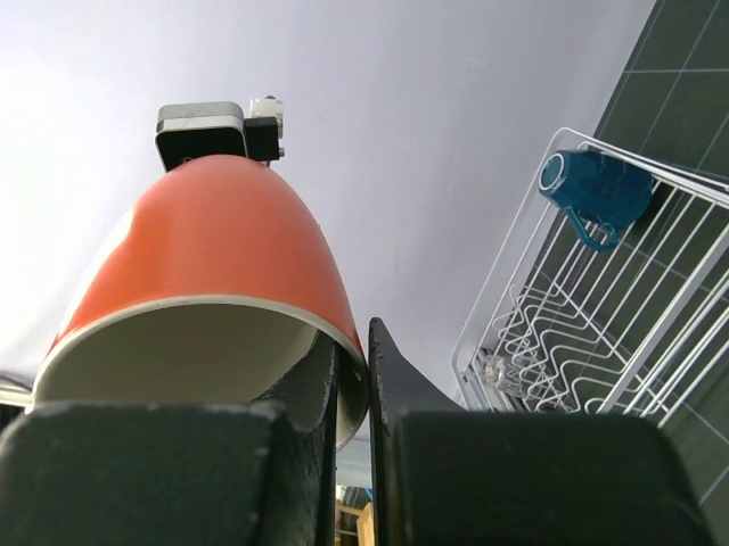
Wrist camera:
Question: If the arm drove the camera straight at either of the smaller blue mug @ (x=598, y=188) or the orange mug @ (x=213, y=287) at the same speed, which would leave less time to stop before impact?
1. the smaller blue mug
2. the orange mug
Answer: 2.

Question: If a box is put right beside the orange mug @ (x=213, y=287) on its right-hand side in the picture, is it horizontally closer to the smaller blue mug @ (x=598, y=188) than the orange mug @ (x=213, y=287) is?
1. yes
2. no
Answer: 1.

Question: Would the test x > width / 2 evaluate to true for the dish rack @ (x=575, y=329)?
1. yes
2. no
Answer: 1.

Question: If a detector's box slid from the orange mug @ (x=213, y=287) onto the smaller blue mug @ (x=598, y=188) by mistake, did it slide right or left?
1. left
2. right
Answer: 2.

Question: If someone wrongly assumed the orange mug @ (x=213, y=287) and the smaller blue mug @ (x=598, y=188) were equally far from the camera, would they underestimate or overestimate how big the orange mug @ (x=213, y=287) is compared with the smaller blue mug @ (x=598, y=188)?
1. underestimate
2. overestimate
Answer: 2.

